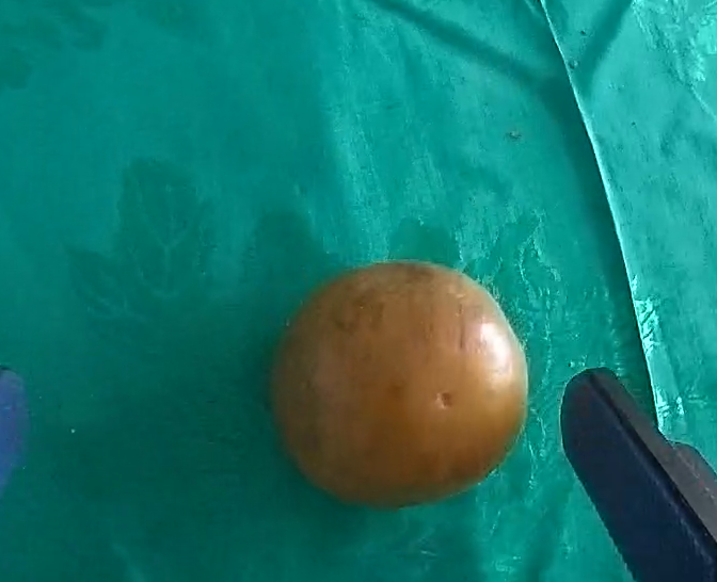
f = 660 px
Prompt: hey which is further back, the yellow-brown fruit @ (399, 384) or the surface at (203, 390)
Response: the surface at (203, 390)

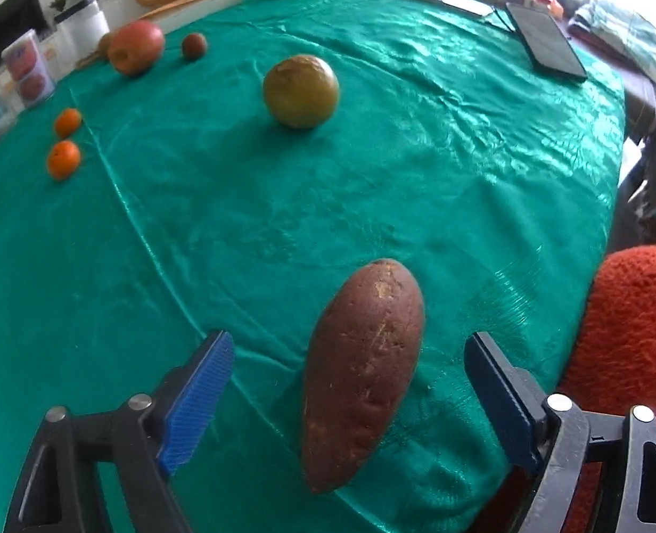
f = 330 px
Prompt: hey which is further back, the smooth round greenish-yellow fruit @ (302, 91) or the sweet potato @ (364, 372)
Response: the smooth round greenish-yellow fruit

